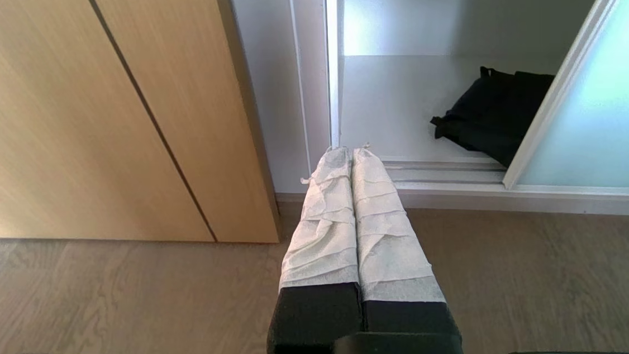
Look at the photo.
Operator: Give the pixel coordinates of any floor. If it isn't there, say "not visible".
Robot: 122,296
